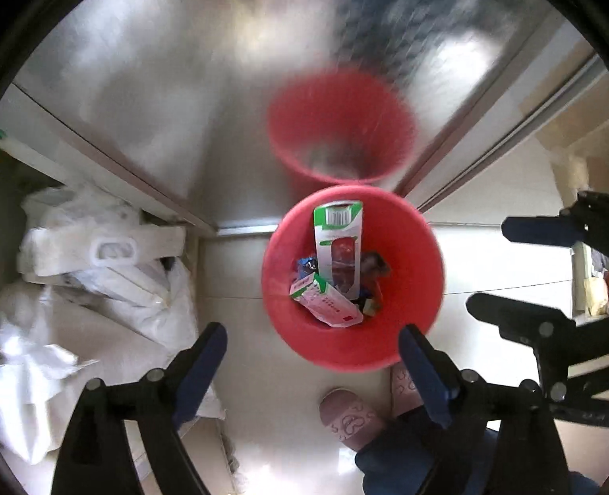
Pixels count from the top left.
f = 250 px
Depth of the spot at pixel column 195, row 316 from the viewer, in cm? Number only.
37.1

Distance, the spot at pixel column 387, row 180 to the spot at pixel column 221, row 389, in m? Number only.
0.485

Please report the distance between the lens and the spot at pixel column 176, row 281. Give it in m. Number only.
0.364

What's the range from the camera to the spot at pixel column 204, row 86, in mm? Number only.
116

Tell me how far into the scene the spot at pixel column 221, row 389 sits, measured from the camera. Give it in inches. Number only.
16.5

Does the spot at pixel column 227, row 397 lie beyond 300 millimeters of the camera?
yes

